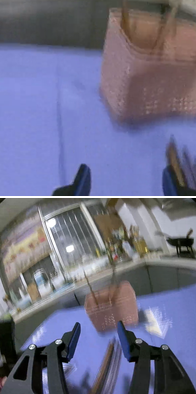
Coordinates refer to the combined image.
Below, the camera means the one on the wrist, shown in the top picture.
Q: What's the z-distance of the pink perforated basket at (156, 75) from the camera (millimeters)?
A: approximately 226 mm
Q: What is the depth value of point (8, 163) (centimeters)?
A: approximately 20.0 cm
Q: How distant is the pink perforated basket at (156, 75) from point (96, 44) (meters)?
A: approximately 0.611 m
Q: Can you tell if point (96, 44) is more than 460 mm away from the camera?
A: yes
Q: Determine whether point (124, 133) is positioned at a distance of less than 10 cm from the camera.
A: no
